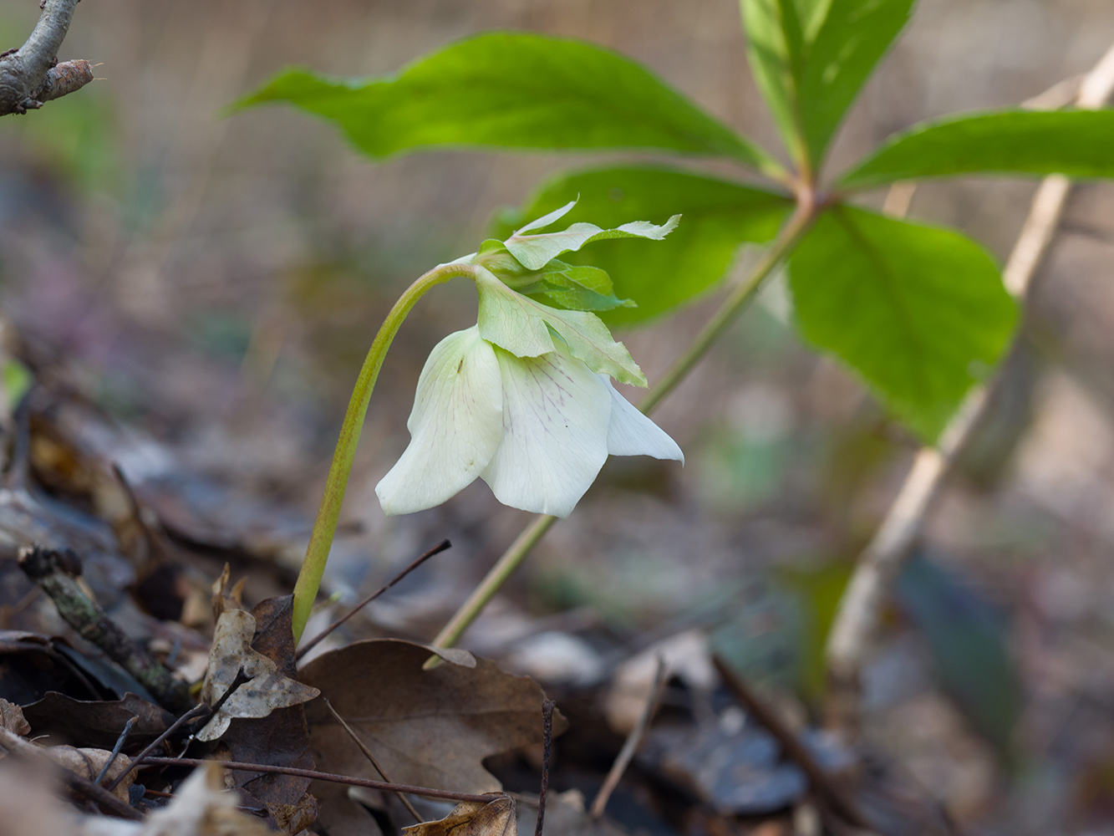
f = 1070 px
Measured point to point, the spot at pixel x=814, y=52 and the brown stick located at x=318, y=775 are 20 cm apart.
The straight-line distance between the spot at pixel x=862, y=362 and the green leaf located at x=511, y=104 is 14 cm.
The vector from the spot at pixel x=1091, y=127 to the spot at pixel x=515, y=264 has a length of 15 cm.
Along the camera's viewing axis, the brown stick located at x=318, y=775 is 20 cm out.
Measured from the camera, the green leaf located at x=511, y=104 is 28 cm away.
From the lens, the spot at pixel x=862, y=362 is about 34 cm away.
